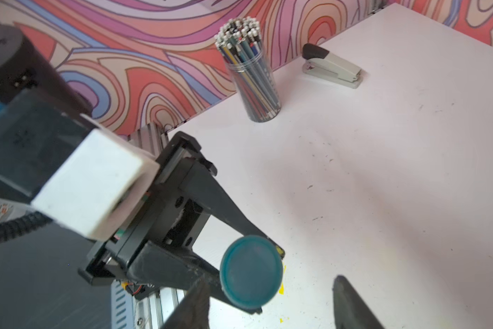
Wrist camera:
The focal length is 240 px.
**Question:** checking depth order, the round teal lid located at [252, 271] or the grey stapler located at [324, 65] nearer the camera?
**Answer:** round teal lid

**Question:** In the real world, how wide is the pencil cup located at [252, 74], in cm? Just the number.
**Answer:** 7.5

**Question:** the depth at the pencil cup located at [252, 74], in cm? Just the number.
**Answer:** 45.0

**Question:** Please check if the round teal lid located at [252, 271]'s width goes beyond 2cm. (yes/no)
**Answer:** Yes.

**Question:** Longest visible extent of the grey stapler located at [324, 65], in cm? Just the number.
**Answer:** 14.4

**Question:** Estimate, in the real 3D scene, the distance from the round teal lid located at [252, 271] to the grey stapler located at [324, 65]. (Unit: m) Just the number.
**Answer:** 0.499

